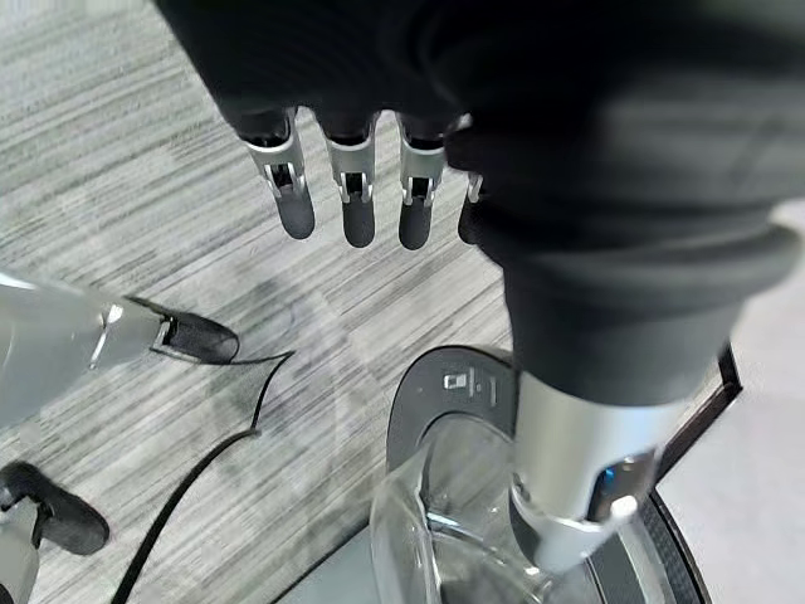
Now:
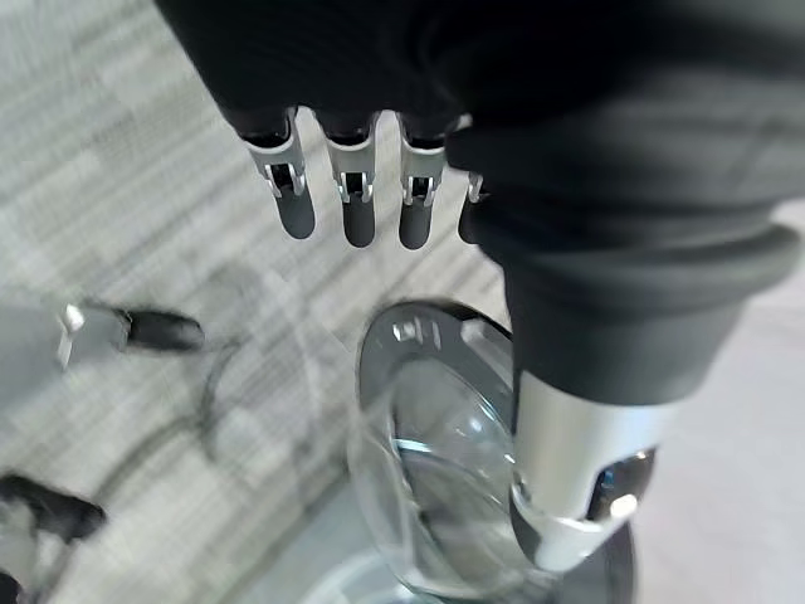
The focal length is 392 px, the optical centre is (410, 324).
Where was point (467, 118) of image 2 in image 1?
on the gripper
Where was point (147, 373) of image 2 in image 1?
[180, 384]
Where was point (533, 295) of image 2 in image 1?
on the gripper
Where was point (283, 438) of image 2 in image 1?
[301, 477]
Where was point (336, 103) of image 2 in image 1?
on the gripper
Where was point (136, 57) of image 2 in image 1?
hidden
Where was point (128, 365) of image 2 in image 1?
[164, 373]
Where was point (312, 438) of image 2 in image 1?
[330, 482]
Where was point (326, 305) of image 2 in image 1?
[368, 339]
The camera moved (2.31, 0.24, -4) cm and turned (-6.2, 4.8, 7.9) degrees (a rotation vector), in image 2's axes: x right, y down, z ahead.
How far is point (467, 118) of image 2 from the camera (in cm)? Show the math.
Match in image 1: it moves with the camera, so can't triangulate
Depth by eye ≈ 6.8 cm
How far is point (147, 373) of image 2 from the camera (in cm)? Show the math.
Match in image 1: (180, 384)
Lens distortion: small
With the camera's turn undone = (180, 384) rotated by (6.2, -4.8, -7.9) degrees = (146, 378)
Parallax in y = 378 - 373 = 5 px, too small to triangulate
Depth by eye ≈ 64.7 cm
